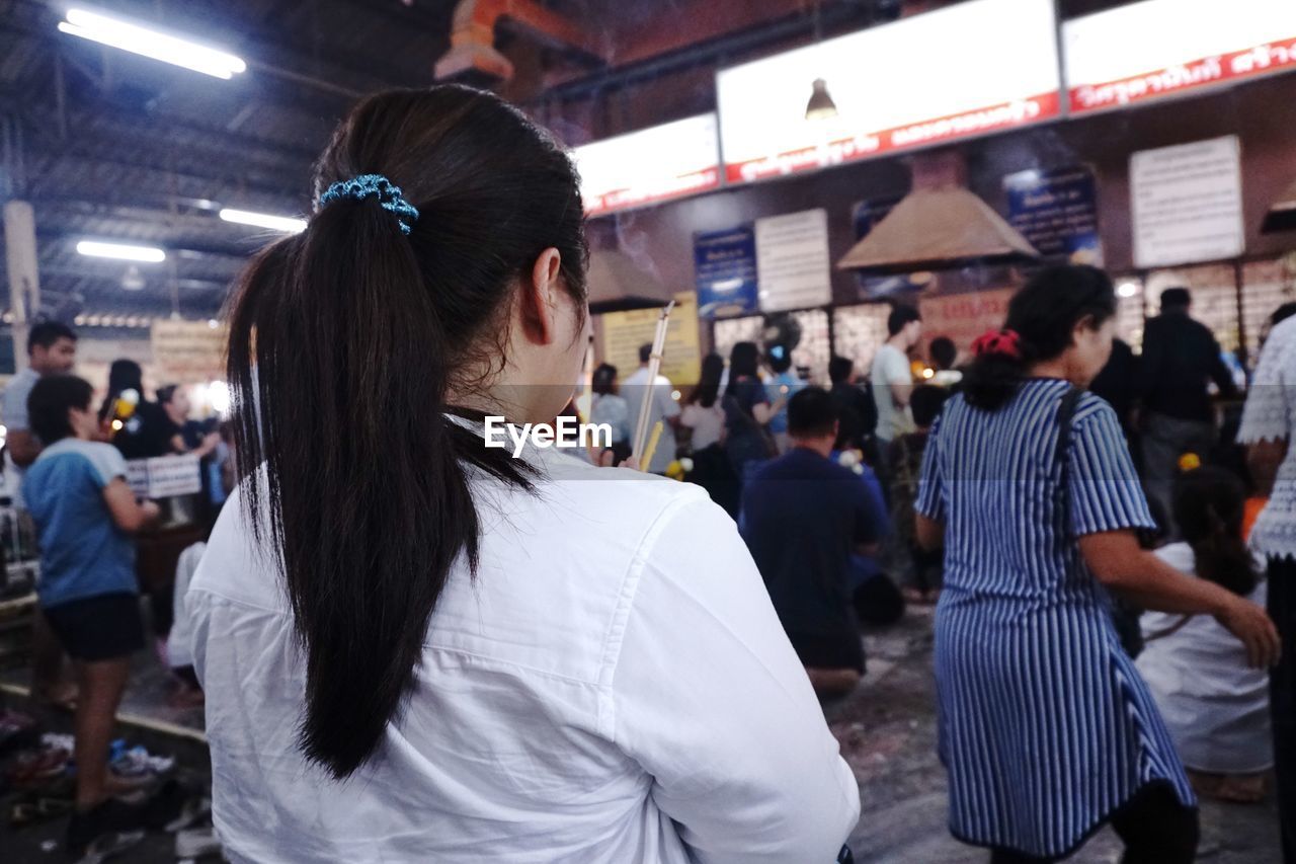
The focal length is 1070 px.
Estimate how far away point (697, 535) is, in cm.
74.5
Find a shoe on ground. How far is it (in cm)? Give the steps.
Pixel: (102, 826)
Opposite edges: (66, 841), (143, 809)
Size in pixels = √((143 - 66)² + (841 - 809)²) = 83 px
True size ≈ 23.2 cm
Depth = focal length · true size / size in pixels = 1070 · 23.2 / 83 = 299.1 cm
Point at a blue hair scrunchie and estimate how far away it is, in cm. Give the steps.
Pixel: (376, 190)
Opposite edges: (334, 183), (417, 212)
Size in pixels = √((417 - 334)² + (212 - 183)²) = 88 px
True size ≈ 6.4 cm
Depth = focal length · true size / size in pixels = 1070 · 6.4 / 88 = 77.8 cm
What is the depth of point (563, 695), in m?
0.73
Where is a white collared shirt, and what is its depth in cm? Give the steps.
Pixel: (542, 698)
Opposite edges: (211, 708), (811, 693)
Size in pixels = √((811 - 211)² + (708 - 693)²) = 600 px
True size ≈ 43.1 cm
Depth = focal length · true size / size in pixels = 1070 · 43.1 / 600 = 76.9 cm
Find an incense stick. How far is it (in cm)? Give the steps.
Pixel: (651, 384)
Opposite edges: (639, 469), (666, 304)
Size in pixels = √((666 - 639)² + (469 - 304)²) = 167 px
True size ≈ 13.0 cm
Depth = focal length · true size / size in pixels = 1070 · 13.0 / 167 = 83.3 cm
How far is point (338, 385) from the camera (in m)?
0.76
